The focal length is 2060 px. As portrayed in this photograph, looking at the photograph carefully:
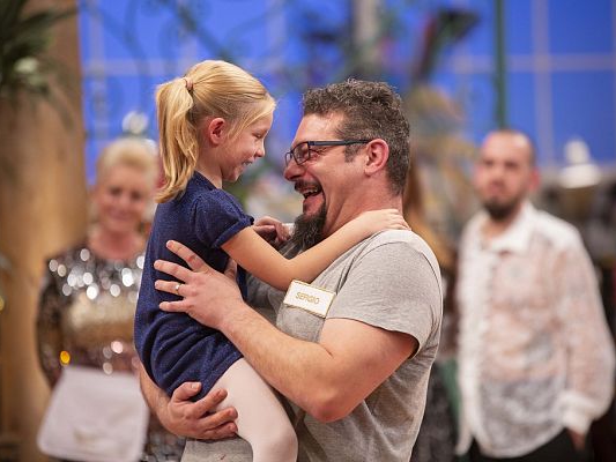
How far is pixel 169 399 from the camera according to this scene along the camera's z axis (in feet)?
12.9

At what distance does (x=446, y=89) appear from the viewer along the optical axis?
1490cm

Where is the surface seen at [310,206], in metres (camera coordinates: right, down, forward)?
(0.00, -0.05, 3.96)

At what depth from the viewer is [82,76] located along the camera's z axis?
8387mm

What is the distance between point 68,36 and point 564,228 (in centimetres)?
214

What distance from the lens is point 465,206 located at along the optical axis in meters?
12.8

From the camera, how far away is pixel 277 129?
10213 millimetres

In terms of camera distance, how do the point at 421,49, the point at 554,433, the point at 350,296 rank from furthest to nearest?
the point at 421,49, the point at 554,433, the point at 350,296

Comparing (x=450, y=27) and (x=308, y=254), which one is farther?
(x=450, y=27)

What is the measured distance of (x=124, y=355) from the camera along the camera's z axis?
23.4 ft

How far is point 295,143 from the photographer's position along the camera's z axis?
3.94 metres

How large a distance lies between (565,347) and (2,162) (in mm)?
2294

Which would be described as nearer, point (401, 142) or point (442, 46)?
point (401, 142)

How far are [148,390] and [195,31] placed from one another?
4.99 metres

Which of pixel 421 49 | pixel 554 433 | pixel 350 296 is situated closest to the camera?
pixel 350 296

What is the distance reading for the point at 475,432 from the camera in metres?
8.11

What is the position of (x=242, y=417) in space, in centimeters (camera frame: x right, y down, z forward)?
(-12, 33, 362)

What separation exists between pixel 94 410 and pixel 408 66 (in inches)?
269

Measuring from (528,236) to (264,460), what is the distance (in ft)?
15.5

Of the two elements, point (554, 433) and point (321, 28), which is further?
point (321, 28)

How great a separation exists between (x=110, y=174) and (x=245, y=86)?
11.7 ft

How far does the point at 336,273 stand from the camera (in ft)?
12.5

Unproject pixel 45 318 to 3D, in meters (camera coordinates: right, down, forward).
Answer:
(-0.93, 0.31, 7.27)
